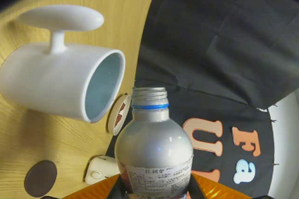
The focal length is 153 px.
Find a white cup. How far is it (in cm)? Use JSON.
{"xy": [60, 83], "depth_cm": 7.5}
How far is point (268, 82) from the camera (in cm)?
78.1
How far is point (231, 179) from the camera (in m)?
0.823
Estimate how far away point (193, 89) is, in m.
1.036
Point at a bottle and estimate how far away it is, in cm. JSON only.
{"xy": [153, 149], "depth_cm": 10.1}
